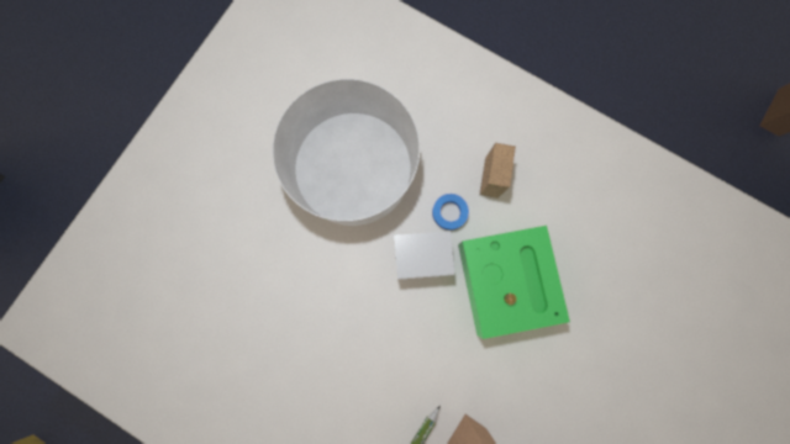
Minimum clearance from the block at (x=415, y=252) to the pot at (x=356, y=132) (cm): 3 cm
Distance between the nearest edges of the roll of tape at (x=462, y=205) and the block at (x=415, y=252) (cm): 1 cm
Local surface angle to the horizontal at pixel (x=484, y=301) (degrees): 0°
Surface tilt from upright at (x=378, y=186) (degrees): 90°
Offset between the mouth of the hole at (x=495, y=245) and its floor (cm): 1 cm
